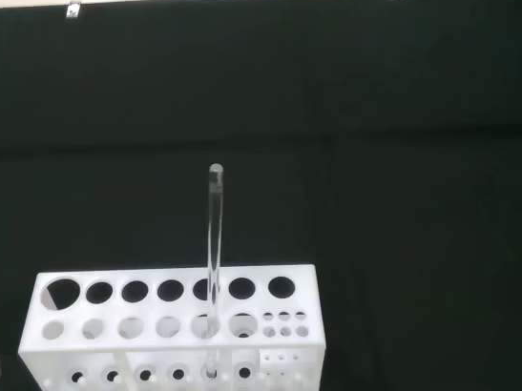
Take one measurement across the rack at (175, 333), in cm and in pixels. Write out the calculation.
Physical size ≈ 22.5 cm
Edge pixels: (21, 339), (323, 339)
Size in pixels = 323 - 21 = 302 px
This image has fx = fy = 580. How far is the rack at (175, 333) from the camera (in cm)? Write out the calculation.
Distance from the camera = focal length · physical size / size in pixels = 580 · 22.5 / 302 = 43.2 cm
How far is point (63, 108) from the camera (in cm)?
75.8
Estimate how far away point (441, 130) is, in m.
0.702
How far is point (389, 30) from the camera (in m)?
0.848
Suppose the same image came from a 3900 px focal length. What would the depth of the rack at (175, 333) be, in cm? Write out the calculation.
Distance from the camera = focal length · physical size / size in pixels = 3900 · 22.5 / 302 = 290.6 cm
